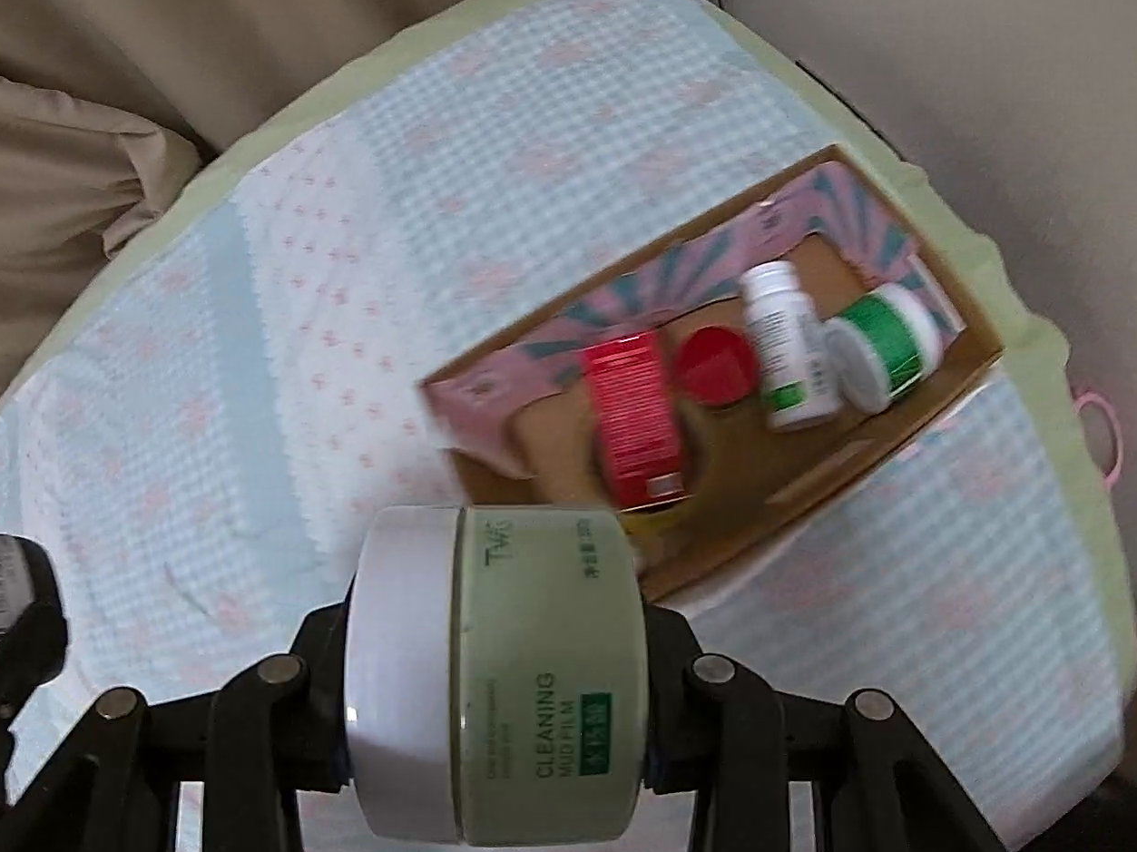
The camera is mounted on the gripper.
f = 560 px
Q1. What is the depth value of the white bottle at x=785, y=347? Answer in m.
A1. The white bottle at x=785, y=347 has a depth from the camera of 0.313 m.

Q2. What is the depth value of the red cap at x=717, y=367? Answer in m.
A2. The red cap at x=717, y=367 has a depth from the camera of 0.337 m.

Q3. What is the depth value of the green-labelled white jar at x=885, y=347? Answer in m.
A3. The green-labelled white jar at x=885, y=347 has a depth from the camera of 0.268 m.

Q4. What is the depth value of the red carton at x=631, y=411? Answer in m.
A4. The red carton at x=631, y=411 has a depth from the camera of 0.306 m.

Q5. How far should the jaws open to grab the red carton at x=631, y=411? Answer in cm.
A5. The physical width of the red carton at x=631, y=411 comes out to 4.6 cm.

